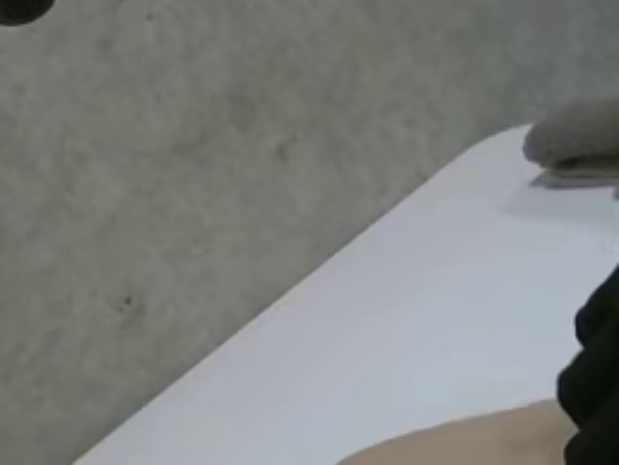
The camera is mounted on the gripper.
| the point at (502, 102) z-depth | 103.3cm |
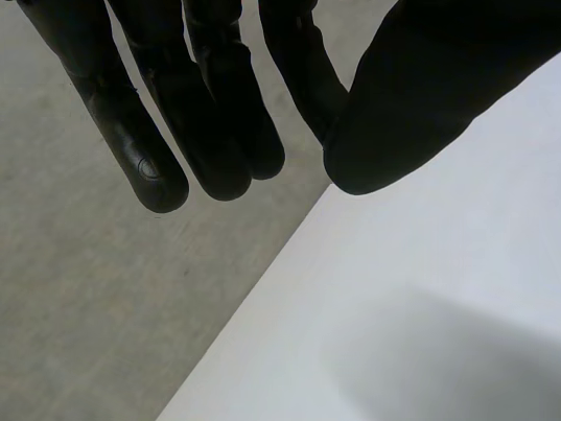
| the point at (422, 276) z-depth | 33.2cm |
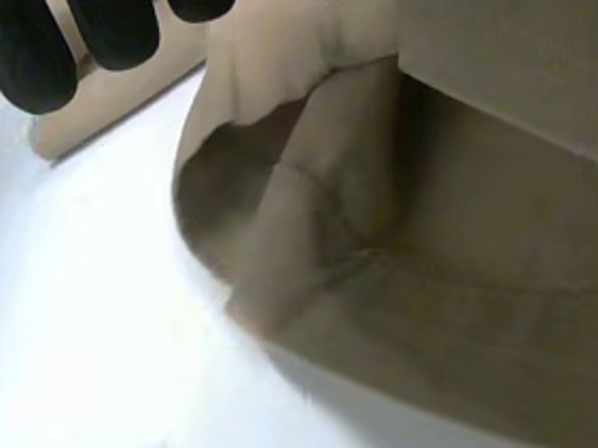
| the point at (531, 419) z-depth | 14.8cm |
